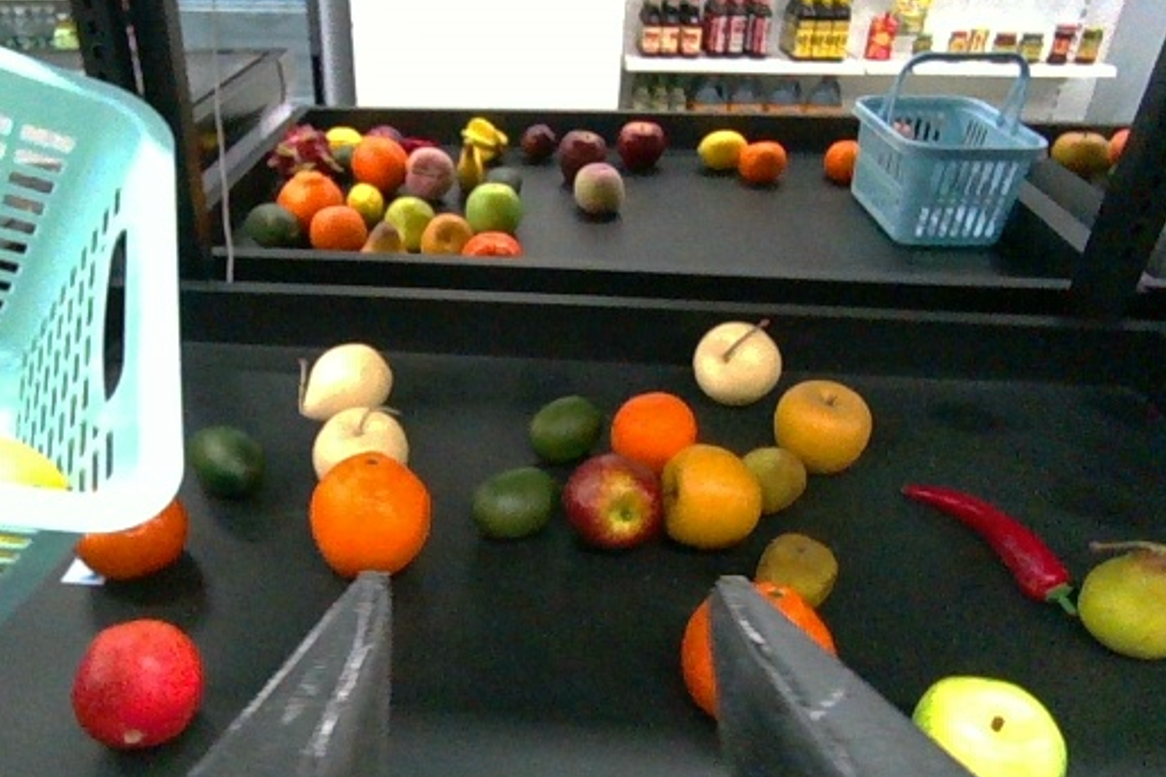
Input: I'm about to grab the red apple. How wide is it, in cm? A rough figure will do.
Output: I'd put it at 8 centimeters.
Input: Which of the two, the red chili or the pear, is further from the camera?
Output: Probably the red chili.
